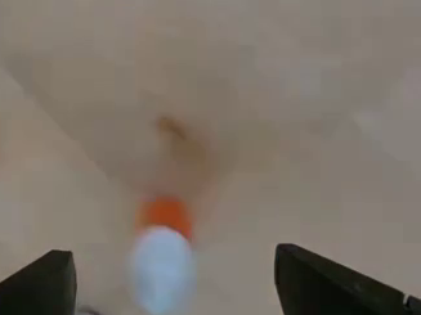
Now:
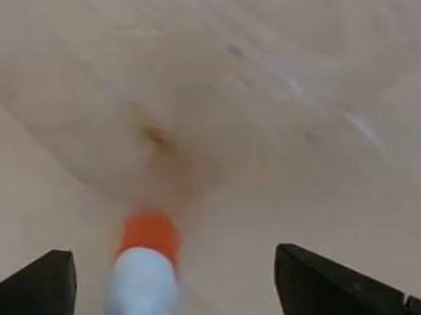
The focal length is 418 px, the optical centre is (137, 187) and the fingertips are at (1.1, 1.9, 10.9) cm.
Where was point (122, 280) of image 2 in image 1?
[143, 256]
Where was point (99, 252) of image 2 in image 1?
[118, 234]
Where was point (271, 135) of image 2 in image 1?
[279, 129]
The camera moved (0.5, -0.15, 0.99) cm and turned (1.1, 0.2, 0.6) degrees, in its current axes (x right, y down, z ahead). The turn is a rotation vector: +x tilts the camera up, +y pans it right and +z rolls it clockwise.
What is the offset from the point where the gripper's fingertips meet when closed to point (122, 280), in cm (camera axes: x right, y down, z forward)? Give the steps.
Same point in image 1: (143, 256)
Lens distortion: small
With the camera's turn undone = (143, 256) rotated by (-1.1, -0.2, -0.6) degrees = (142, 264)
Disparity in x = 142 - 122 = 20 px
Pixels from centre = 142 - 137 = 5 px
Depth = (focal length * move right - pixels from centre * move ahead) / disparity = (418 * 0.5 - 5 * 0.99) / 20 = (209 - 4.95) / 20 = 204.05 / 20 = 10.2 cm
Right of the camera = (x - centre x) * depth / focal length = (122 - 137) * 10.2 / 418 = -0.4 cm
Down from the camera = (y - centre y) * depth / focal length = (280 - 187) * 10.2 / 418 = 2.3 cm
From the fingertips = (right, down, depth) - fingertips = (-0.4, 2.3, 10.2) - (1.1, 1.9, 10.9) = (-1.5, 0.4, -0.7) cm
If I closed now, would that point be between the fingertips? yes
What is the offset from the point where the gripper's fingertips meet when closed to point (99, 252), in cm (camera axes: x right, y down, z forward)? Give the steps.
Same point in image 1: (118, 234)
Lens distortion: small
With the camera's turn undone = (118, 234) rotated by (-1.1, -0.2, -0.6) degrees = (117, 242)
Disparity in x = 117 - 99 = 18 px
Pixels from centre = 117 - 137 = -20 px
Depth = (focal length * move right - pixels from centre * move ahead) / disparity = (418 * 0.5 - (-20) * 0.99) / 18 = (209 - (-19.8)) / 18 = 228.8 / 18 = 12.7 cm
Right of the camera = (x - centre x) * depth / focal length = (99 - 137) * 12.7 / 418 = -1.2 cm
Down from the camera = (y - centre y) * depth / focal length = (252 - 187) * 12.7 / 418 = 2.0 cm
From the fingertips = (right, down, depth) - fingertips = (-1.2, 2.0, 12.7) - (1.1, 1.9, 10.9) = (-2.3, 0.1, 1.8) cm
If I closed now, would that point be between the fingertips? no
